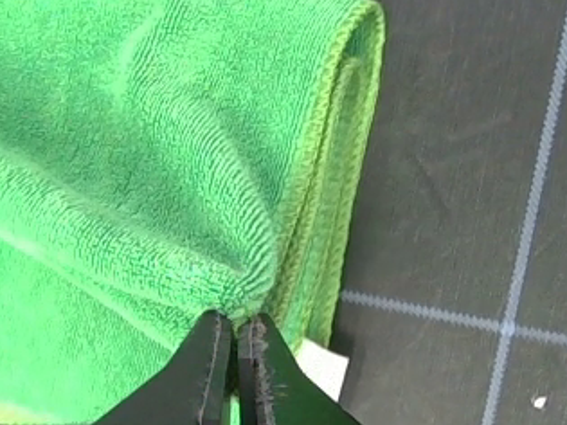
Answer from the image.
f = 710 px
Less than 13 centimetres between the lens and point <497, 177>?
No.
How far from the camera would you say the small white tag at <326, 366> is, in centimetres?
21.3 centimetres.
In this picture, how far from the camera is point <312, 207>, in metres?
0.182 metres.
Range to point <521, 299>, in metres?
0.205 metres.
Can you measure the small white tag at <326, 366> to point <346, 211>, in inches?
1.9 inches.
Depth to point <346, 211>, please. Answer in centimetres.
21.0 centimetres.
